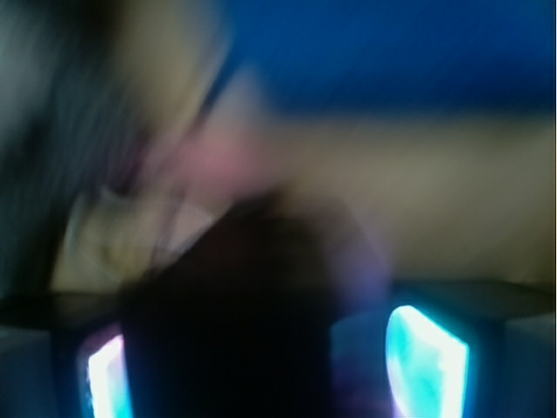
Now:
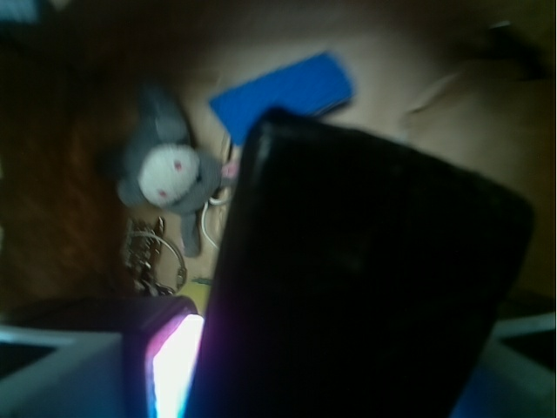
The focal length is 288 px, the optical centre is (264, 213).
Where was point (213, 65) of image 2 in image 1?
out of view
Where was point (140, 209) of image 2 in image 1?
out of view
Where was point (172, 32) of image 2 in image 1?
out of view
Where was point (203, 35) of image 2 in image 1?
out of view
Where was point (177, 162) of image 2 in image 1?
out of view
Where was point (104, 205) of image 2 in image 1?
out of view
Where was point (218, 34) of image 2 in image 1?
out of view
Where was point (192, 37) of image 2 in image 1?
out of view
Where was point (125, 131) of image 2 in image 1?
out of view
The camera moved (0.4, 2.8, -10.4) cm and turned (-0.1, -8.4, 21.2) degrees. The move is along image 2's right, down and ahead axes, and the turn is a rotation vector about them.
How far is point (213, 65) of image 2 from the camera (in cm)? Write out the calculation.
In image 1: out of view, so can't triangulate
Estimated depth ≈ 16.0 cm
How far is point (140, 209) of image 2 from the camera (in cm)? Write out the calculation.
In image 1: out of view, so can't triangulate
Estimated depth ≈ 17.7 cm
